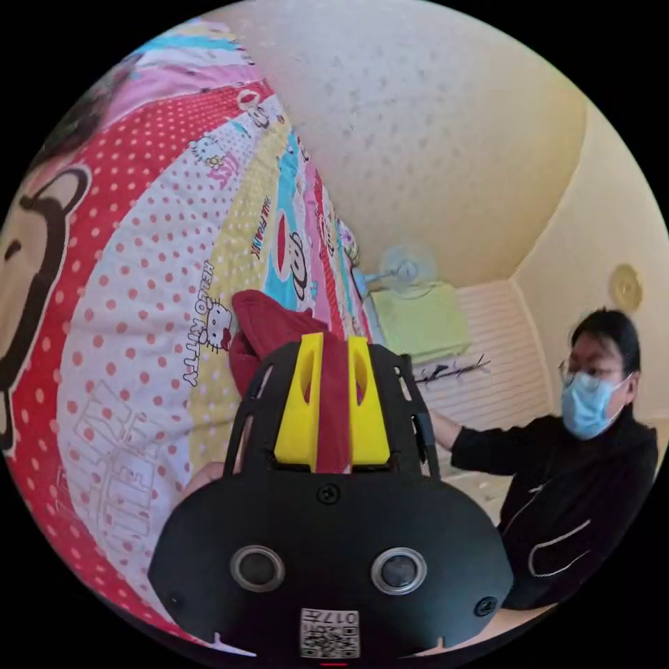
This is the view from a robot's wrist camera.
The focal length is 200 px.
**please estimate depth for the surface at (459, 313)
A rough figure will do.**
From the viewpoint of this photo, the surface at (459, 313) is 111 inches away.

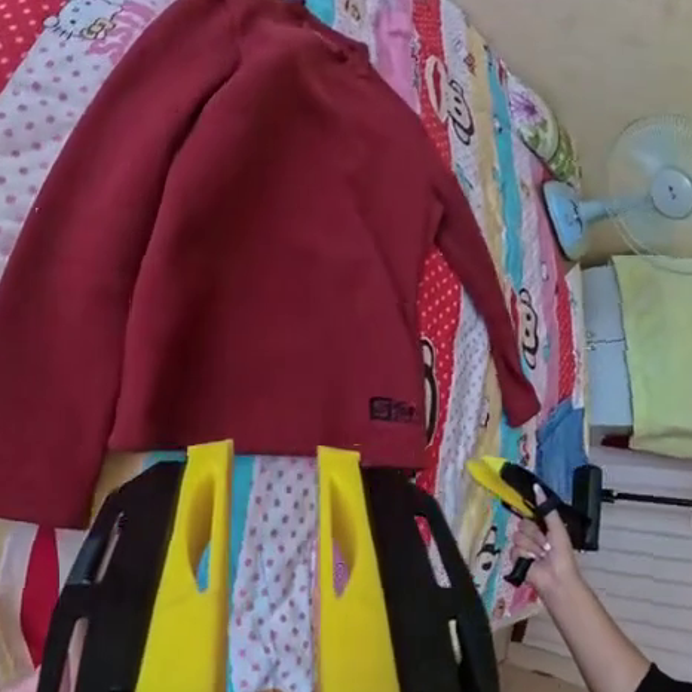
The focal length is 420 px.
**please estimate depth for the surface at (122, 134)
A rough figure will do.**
From the viewpoint of this photo, the surface at (122, 134) is 15 inches away.

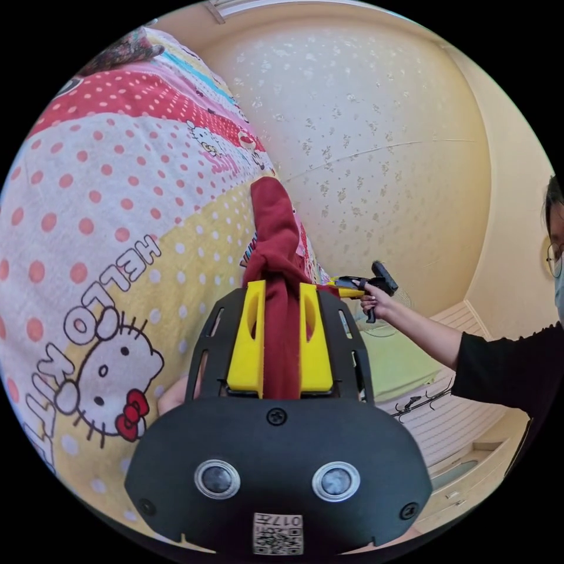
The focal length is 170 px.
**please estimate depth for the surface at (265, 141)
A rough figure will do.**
From the viewpoint of this photo, the surface at (265, 141) is 39 inches away.

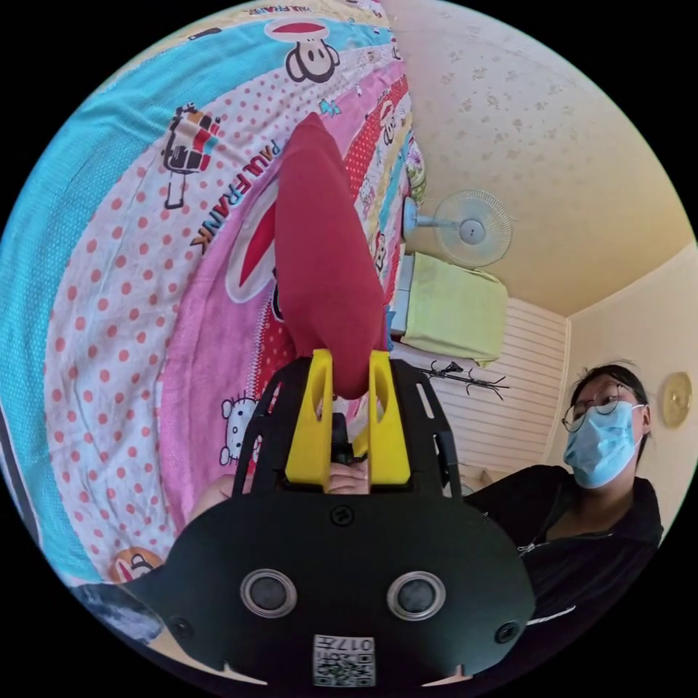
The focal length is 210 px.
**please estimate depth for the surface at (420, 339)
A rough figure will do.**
From the viewpoint of this photo, the surface at (420, 339) is 98 inches away.

